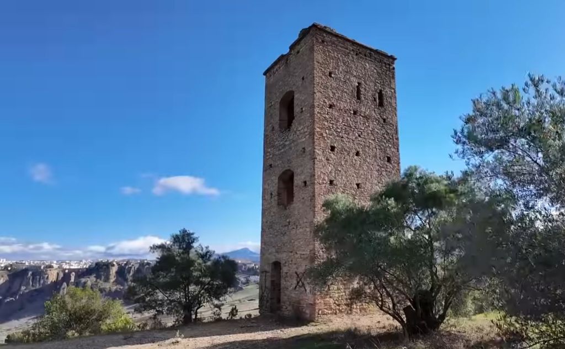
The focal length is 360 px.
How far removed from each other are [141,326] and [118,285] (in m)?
36.6

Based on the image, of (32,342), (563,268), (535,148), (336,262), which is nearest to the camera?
(563,268)

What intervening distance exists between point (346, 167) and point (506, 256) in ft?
25.8

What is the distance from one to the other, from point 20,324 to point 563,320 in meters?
44.2

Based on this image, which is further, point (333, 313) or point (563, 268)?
point (333, 313)

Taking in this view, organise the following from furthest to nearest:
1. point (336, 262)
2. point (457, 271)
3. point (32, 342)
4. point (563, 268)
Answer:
point (32, 342)
point (336, 262)
point (457, 271)
point (563, 268)

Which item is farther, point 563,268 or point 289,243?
point 289,243

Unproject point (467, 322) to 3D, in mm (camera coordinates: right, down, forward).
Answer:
(4587, 3668, 8883)

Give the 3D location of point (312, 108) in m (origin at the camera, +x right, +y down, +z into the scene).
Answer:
(1.01, -2.25, 12.20)

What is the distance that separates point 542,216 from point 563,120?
155cm

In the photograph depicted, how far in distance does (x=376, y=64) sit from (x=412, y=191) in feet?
26.1

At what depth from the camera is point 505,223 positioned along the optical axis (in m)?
4.81

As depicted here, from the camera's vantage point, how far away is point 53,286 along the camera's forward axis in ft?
171

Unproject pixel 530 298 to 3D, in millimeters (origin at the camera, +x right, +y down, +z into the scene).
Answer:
(3076, 1537, 4434)

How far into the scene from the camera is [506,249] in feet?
15.3

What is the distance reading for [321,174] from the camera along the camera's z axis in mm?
11672

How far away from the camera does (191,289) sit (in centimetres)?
1323

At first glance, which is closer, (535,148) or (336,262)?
(535,148)

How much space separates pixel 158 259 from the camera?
13312 millimetres

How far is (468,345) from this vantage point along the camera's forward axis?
21.3ft

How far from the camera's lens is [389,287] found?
8.10 meters

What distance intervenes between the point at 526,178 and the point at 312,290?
6932 millimetres

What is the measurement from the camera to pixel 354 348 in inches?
277
